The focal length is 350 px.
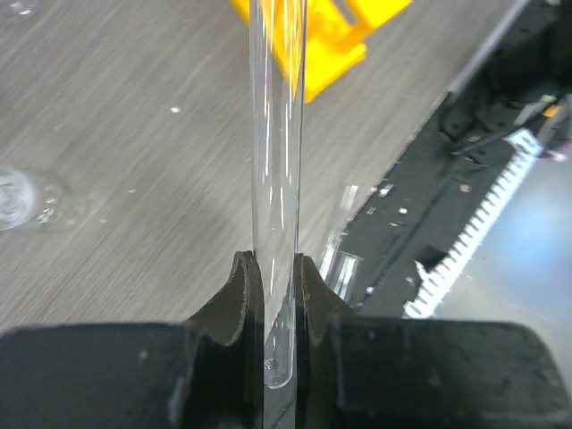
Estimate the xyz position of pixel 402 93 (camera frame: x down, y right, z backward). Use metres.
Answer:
(-0.125, 0.118, -0.355)

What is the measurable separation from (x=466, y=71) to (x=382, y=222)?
0.189m

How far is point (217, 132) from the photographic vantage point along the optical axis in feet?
1.039

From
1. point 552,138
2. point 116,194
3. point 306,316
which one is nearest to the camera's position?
point 306,316

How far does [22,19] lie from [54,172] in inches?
4.98

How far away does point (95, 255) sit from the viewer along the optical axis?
0.295 metres

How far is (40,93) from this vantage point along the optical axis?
0.286 meters

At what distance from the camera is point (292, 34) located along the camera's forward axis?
11.7 cm

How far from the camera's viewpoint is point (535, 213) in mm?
391

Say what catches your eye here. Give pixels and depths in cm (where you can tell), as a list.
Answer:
- yellow holed tube rack (331, 36): 32.1 cm
- clear glass test tube (277, 161)

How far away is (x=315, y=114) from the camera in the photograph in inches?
13.23

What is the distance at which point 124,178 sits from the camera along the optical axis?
0.985ft

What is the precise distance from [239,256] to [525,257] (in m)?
0.381

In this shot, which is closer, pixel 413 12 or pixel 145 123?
pixel 145 123

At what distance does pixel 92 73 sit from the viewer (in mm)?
295

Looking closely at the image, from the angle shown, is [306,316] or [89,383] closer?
[89,383]

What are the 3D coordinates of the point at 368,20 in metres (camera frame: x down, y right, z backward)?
(-0.140, 0.058, -0.249)

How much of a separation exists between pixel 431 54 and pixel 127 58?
0.973 ft
